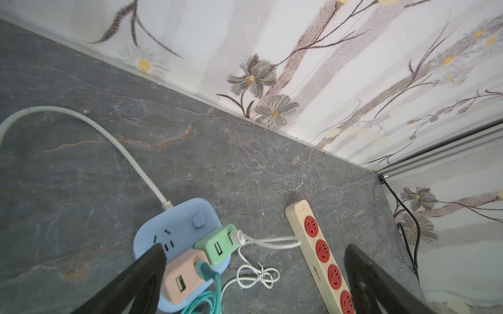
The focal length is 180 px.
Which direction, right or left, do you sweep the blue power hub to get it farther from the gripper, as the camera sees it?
Left.
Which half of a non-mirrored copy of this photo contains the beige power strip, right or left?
Right.
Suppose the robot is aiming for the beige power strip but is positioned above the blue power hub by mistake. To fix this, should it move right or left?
Right.
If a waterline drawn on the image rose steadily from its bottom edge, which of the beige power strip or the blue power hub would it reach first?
The beige power strip.
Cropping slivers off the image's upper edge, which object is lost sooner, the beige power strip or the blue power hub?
The blue power hub.
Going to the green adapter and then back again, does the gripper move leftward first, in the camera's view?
Yes.
